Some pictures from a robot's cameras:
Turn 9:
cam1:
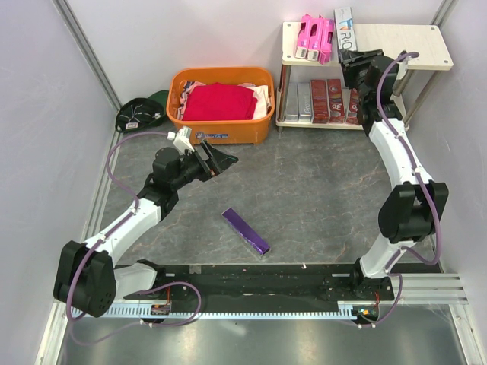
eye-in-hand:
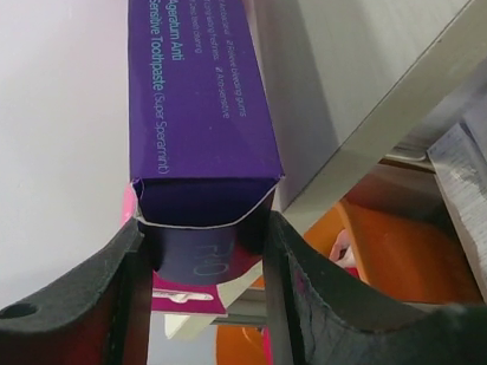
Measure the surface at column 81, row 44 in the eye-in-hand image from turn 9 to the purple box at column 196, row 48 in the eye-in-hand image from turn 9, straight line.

about 24 cm

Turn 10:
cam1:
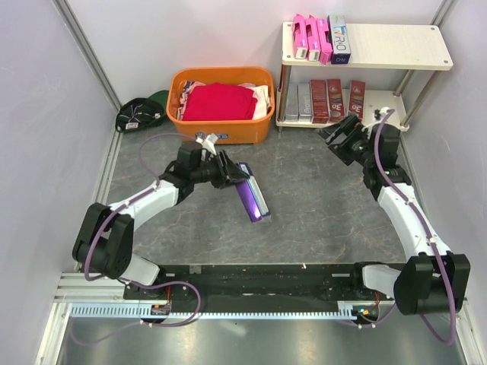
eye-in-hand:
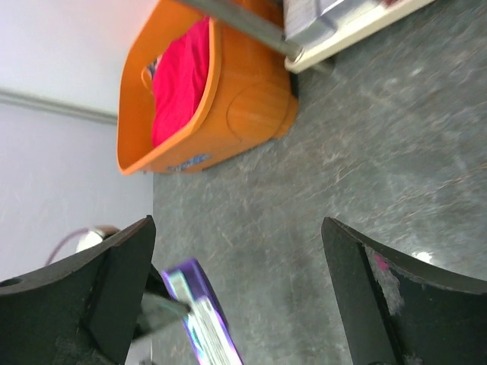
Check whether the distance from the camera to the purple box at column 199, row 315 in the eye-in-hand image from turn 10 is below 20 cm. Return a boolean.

false

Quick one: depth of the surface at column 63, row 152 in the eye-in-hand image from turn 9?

about 43 cm

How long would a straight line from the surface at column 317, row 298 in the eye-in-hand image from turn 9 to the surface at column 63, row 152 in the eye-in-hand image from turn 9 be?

about 40 cm

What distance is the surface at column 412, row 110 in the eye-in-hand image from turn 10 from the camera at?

about 32 cm

